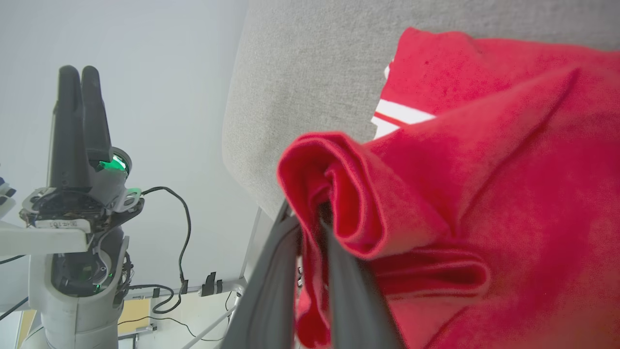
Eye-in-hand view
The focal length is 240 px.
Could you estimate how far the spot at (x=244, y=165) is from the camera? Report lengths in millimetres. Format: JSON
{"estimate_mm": 378}
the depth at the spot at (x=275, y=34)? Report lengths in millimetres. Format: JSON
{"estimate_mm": 334}
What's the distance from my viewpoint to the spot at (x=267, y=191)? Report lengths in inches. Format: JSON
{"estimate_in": 12.2}
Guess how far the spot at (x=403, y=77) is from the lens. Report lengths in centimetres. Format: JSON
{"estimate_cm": 15.6}
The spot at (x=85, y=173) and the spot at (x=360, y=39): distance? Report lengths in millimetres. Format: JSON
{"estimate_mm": 234}
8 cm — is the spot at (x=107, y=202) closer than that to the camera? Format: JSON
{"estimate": false}
